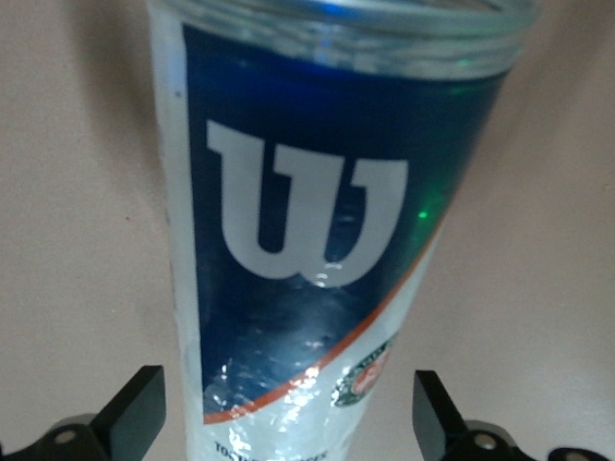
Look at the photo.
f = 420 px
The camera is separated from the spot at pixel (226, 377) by 4.4 inches.
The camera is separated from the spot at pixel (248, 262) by 3.3 inches.
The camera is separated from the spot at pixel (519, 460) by 4.0 inches.
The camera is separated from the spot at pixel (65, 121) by 5.5 inches.
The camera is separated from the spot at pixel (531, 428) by 11.7 inches.
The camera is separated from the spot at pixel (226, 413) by 4.9 inches.
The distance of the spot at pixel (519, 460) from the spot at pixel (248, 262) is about 3.3 inches.
